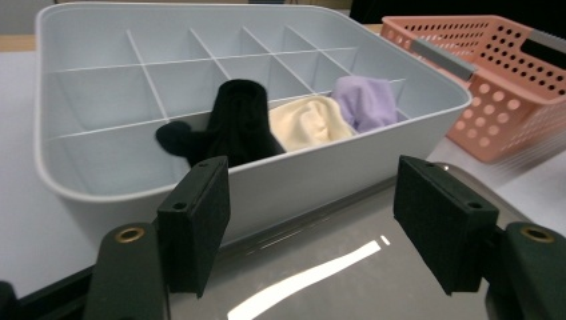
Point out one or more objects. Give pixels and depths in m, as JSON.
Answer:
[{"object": "cream sock", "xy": [307, 120], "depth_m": 0.216}, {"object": "black sock", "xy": [234, 127], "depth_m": 0.169}, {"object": "tray", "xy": [280, 194], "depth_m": 0.176}]

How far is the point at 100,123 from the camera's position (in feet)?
0.806

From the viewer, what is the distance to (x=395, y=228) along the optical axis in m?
0.222

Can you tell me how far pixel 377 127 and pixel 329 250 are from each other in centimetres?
10.1

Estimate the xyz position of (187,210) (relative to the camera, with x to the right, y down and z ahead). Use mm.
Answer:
(-22, 12, 67)

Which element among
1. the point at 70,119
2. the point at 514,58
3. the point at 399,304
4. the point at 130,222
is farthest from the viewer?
the point at 514,58

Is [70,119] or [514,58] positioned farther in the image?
[514,58]

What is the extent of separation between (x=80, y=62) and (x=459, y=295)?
36.0cm

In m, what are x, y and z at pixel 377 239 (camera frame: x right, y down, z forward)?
(0.070, 0.059, 0.212)

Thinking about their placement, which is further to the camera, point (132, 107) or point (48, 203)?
point (132, 107)

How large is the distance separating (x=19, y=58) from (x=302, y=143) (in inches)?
13.40

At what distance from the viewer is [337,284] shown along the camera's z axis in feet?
0.595

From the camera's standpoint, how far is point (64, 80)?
213 mm

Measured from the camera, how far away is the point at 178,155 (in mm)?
162

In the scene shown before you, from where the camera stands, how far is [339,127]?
0.716ft

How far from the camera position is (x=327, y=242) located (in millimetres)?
203

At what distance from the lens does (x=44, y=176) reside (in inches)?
4.54

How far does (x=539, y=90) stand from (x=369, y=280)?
48.4 centimetres
